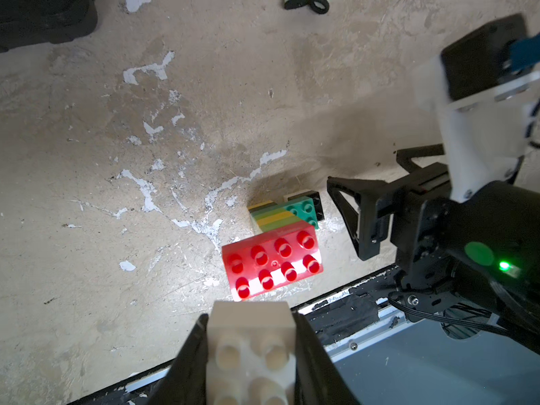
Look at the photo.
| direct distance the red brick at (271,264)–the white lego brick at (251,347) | 74 millimeters |
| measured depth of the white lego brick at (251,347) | 76 millimeters |
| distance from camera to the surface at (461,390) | 380 millimeters |
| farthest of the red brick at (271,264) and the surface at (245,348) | the red brick at (271,264) |
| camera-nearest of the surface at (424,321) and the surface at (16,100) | the surface at (16,100) |
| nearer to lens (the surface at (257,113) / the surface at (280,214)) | the surface at (280,214) |
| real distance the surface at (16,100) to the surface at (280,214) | 293 millimeters |
